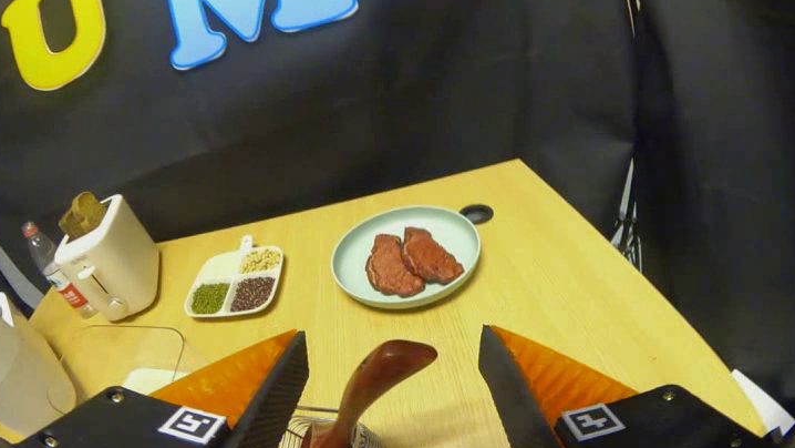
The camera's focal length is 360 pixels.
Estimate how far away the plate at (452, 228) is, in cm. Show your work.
Real size ~ 19.0 cm
Edge pixels: (333, 276), (478, 240)
Size in the image = sqrt((478 - 333)**2 + (276 - 240)**2) = 149 px
Distance from the camera = focal length * real size / size in the image = 360 * 19.0 / 149 = 45.9 cm
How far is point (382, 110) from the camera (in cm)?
61.4
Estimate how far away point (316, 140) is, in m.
0.618
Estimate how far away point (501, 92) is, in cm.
63.0
